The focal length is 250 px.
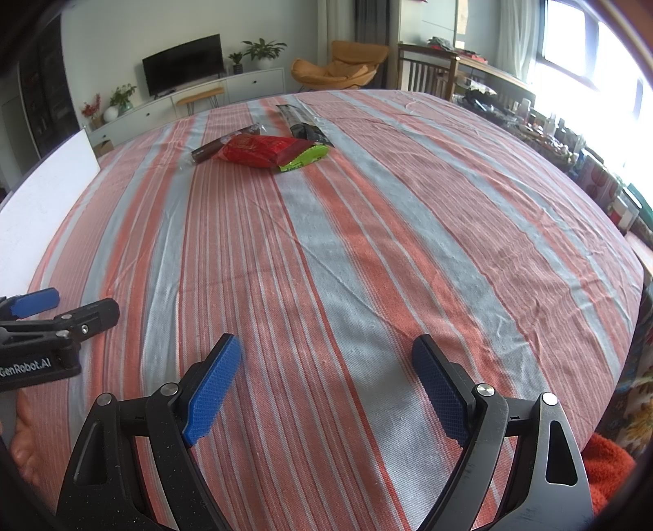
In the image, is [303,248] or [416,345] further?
[303,248]

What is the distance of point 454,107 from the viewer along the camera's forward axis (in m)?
0.463

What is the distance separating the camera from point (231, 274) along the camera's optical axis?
0.497 feet

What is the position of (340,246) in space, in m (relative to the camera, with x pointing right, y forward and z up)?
(0.011, 0.163, 0.015)

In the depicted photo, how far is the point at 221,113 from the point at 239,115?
0.069 metres

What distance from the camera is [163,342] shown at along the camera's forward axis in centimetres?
12.0

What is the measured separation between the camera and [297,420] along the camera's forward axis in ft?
0.321

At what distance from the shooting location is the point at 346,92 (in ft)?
1.593

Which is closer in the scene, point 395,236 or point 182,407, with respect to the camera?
point 182,407

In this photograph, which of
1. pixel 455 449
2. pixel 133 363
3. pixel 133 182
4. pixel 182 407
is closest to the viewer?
pixel 182 407

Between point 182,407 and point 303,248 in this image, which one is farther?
point 303,248

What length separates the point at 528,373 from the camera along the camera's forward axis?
0.329 feet

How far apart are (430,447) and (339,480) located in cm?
4.3

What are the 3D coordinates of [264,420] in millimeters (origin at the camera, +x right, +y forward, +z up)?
(-26, 97, -68)

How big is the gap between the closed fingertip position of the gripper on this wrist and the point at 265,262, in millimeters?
62

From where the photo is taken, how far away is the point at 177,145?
12.30 inches

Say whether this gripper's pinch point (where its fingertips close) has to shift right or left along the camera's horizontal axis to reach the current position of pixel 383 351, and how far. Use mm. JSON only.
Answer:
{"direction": "right", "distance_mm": 29}

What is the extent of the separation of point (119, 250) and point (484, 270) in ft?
0.962

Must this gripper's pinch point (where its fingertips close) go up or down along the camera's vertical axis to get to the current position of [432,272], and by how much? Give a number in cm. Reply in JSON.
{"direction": "up", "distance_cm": 3.5}

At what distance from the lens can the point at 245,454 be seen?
0.283ft

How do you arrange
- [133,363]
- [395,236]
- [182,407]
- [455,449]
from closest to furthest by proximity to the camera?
[182,407] < [455,449] < [133,363] < [395,236]

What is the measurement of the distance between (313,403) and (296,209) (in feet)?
0.454

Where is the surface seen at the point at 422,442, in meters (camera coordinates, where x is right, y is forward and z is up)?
(0.045, 0.088, -0.078)

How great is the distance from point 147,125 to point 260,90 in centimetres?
128.3

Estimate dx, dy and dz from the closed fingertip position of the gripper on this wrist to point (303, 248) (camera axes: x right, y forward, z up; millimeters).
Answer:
(-14, 34, 51)

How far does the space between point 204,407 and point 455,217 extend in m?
0.208

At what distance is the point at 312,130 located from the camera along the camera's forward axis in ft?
0.838
